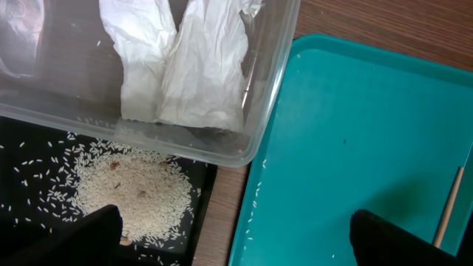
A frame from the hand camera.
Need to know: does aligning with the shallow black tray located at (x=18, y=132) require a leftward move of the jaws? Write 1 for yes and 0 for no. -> 1
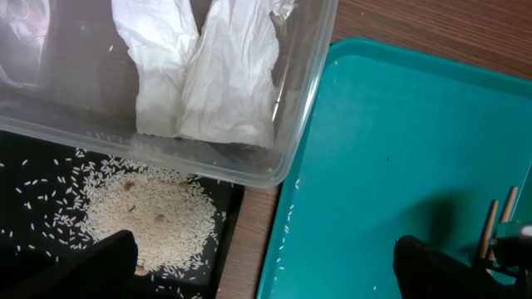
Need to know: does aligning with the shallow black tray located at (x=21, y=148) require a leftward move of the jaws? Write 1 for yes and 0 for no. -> 1
